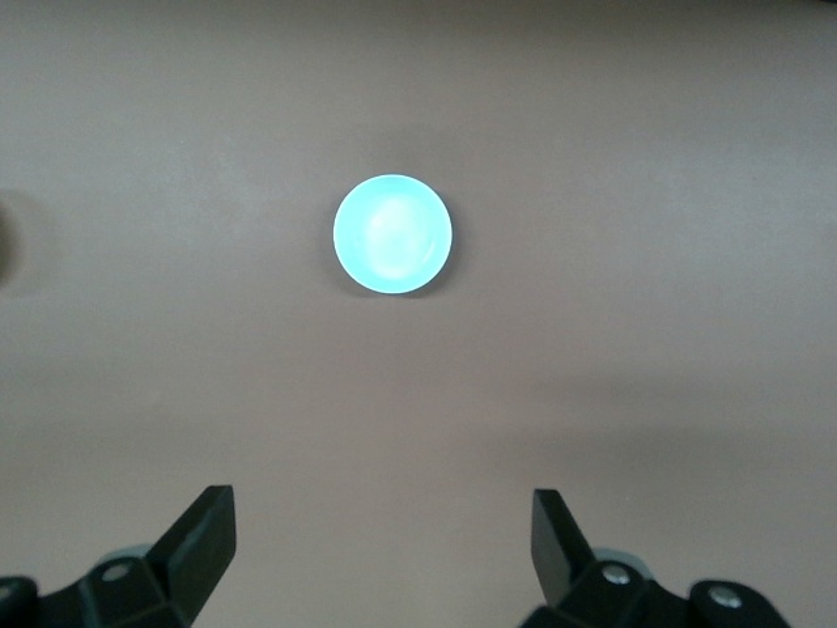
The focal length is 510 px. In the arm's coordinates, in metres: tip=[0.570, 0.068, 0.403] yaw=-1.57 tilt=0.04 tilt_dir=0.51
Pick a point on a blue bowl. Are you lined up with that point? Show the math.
Blue bowl: at (391, 234)
Where the gripper would land: (416, 341)
Gap right in the picture ≈ -0.025 m
Gap up in the picture ≈ 0.117 m
Picture right, in the arm's axes = (cos(yaw), sin(yaw)) = (cos(-1.57), sin(-1.57)) = (0.001, -1.000)
Picture up, in the arm's axes = (-sin(yaw), cos(yaw)) = (1.000, 0.001)
Move = gap right · picture right + gap up · picture up = -0.025 · (0.001, -1.000) + 0.117 · (1.000, 0.001) = (0.117, 0.025) m
Target = tip + move = (0.570, 0.068) + (0.117, 0.025) = (0.687, 0.093) m
Length of the move = √(0.117² + 0.025²) = 0.120 m
Lined up (within 0.02 m)? 0.120 ≥ 0.02, so no
